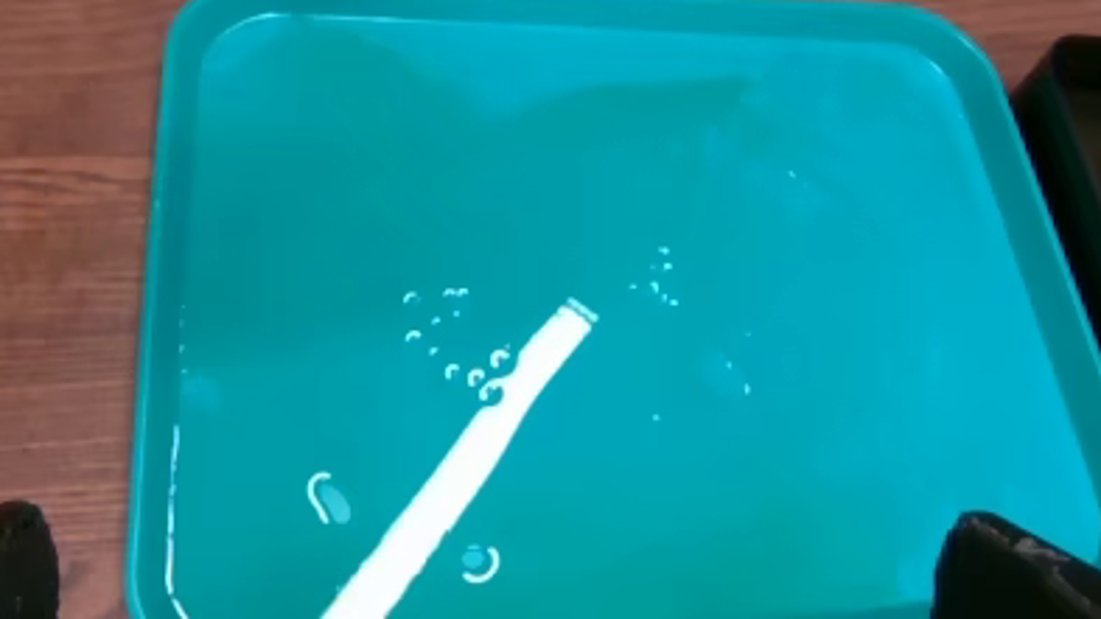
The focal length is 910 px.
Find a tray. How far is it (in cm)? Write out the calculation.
Position in the image: (614, 343)
Edge pixels: (141, 341), (1091, 341)
Size in the image = 1091 - 141 = 950 px
Actual size ≈ 40.7 cm
Distance from the camera = focal length * actual size / size in the image = 910 * 40.7 / 950 = 39.0 cm
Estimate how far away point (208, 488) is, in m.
0.329
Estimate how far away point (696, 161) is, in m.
0.429
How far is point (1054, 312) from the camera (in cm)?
42.0
